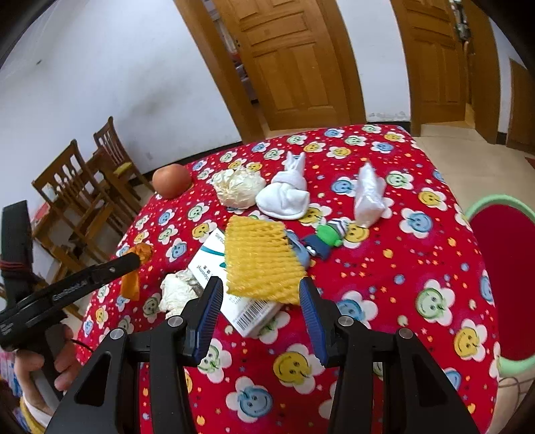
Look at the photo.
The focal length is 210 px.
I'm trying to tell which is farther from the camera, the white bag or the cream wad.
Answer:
The cream wad.
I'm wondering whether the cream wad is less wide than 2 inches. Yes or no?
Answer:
No.
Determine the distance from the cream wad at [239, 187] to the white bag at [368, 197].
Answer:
6 inches.
